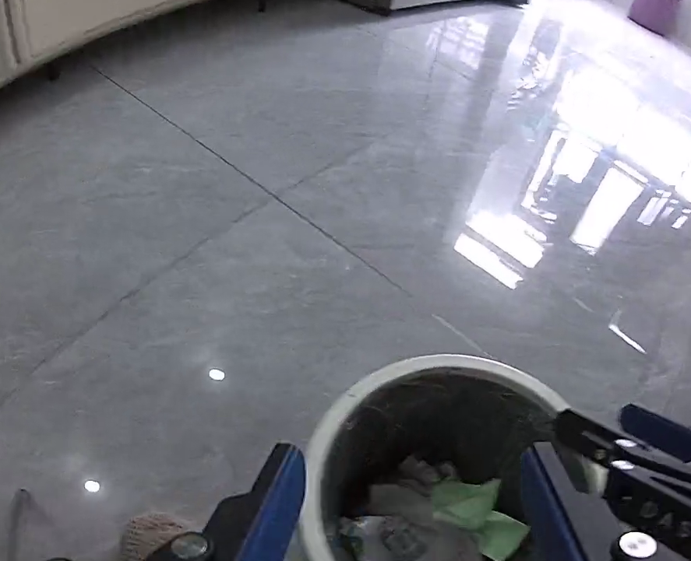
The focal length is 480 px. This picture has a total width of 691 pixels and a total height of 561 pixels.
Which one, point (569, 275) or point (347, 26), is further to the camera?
point (347, 26)

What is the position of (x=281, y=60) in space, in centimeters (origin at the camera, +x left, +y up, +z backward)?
(20.6, 65.6, -131.5)

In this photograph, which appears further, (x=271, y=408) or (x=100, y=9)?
(x=100, y=9)

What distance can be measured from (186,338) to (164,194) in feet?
1.136

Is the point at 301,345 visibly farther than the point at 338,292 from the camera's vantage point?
No

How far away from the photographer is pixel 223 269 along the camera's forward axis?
78.8cm

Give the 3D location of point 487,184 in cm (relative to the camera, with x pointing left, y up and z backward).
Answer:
(-30.6, 21.7, -100.8)

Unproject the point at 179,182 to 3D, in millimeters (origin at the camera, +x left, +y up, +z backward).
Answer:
(341, 203, -926)

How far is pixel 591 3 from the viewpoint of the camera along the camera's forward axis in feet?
8.689

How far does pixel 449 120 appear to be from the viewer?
1169 mm

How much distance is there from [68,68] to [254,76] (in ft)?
2.233

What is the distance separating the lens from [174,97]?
1.146 metres

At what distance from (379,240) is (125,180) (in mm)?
549

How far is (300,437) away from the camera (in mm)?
615

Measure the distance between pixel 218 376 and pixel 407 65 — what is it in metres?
1.122

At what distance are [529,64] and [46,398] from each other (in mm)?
1749

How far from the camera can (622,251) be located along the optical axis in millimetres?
924

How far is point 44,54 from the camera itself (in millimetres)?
1070

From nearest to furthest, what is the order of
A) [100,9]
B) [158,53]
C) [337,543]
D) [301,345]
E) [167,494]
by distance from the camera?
[337,543]
[167,494]
[301,345]
[100,9]
[158,53]

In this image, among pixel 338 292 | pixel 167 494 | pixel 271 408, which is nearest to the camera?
pixel 167 494

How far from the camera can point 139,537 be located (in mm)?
453

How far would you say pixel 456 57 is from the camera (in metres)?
1.463

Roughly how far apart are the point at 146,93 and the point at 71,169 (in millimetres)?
338
